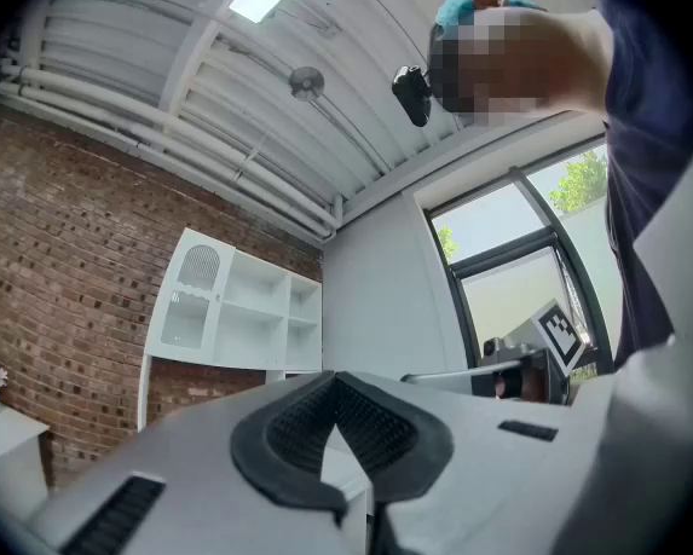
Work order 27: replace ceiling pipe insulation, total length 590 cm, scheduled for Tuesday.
(1) When you look at this photo, can you tell me which of the two, the surface at (x=383, y=196) or the surface at (x=191, y=233), is positioned farther away from the camera that took it?
Solution: The surface at (x=383, y=196).
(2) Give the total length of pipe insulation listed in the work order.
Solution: The work order lists a total length of 590 cm.
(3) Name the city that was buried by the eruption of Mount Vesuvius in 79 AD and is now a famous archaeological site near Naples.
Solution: The city was Pompeii.
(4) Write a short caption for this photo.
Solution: Gripper's upward view of a brick-walled room
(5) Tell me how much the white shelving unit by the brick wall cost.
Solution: The photo doesn't show what the shelving unit cost, so I can't tell.
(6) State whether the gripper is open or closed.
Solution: Closed, with fingertips touching
